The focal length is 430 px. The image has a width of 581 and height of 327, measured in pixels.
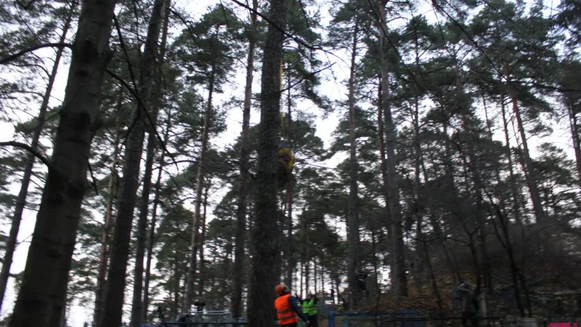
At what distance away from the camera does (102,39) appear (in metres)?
2.70

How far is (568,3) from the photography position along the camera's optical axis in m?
5.85

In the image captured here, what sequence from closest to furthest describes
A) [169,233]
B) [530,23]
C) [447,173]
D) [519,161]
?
[530,23] < [447,173] < [519,161] < [169,233]

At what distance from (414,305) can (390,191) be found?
4303mm

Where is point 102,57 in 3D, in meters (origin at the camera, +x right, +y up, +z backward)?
(-1.15, 0.65, -2.66)

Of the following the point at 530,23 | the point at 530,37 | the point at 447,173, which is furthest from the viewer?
the point at 447,173

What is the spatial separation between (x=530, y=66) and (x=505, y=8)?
10.2 ft

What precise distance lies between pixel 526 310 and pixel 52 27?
43.0 feet

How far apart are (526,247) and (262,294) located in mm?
8882

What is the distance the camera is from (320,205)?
2394 cm

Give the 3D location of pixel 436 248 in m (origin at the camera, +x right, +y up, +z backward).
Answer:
(5.03, -2.94, -14.88)

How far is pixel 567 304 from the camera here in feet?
38.6

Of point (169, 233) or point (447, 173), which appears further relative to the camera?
point (169, 233)

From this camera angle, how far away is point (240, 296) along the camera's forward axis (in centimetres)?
1539

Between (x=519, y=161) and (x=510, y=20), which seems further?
(x=519, y=161)

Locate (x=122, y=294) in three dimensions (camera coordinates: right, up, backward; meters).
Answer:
(-3.47, -2.72, -8.97)

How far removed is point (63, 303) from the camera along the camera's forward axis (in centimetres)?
233

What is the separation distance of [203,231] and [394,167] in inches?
508

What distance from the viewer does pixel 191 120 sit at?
68.1 feet

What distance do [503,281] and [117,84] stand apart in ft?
49.0

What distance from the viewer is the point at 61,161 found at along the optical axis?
2.34 meters

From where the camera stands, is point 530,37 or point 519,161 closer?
point 530,37

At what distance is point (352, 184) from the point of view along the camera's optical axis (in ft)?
64.0
